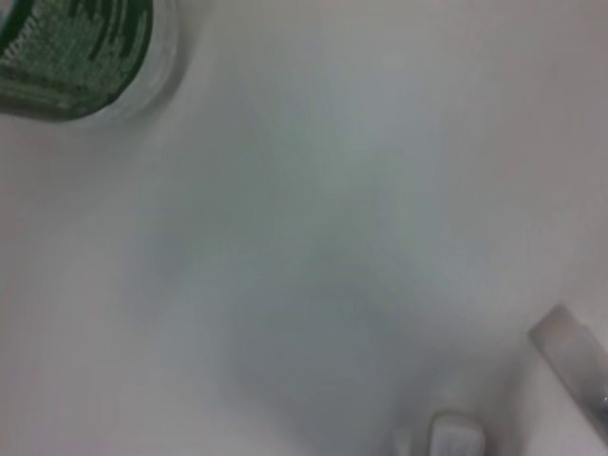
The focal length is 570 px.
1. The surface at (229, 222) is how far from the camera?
18.5 cm
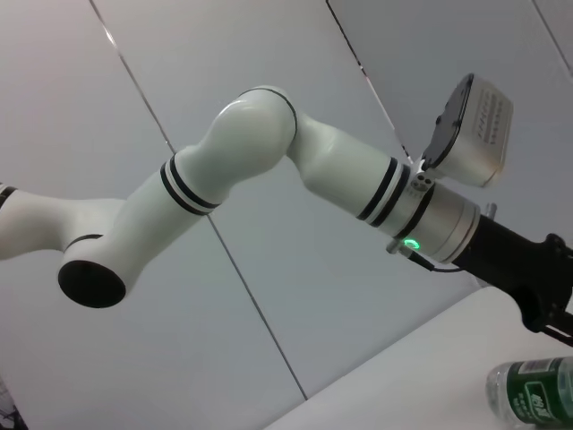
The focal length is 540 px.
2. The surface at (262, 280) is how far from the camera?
94.8 cm
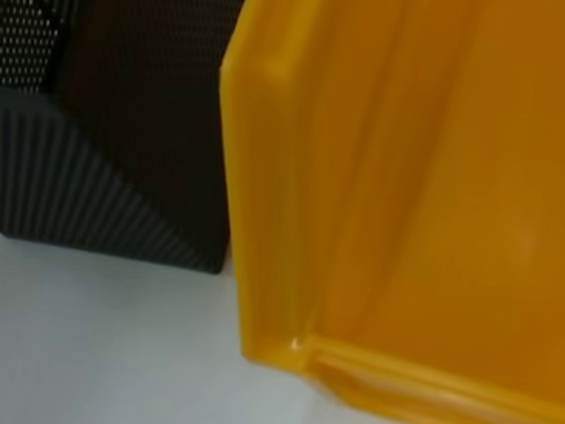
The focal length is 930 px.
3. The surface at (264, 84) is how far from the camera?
15.0 cm
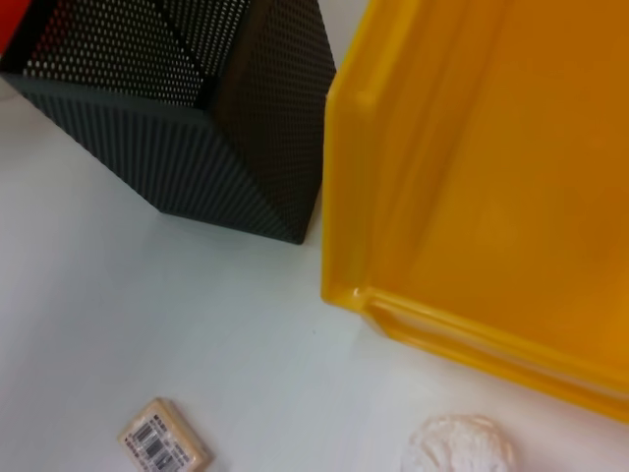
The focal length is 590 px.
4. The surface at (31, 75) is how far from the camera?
18.4 cm
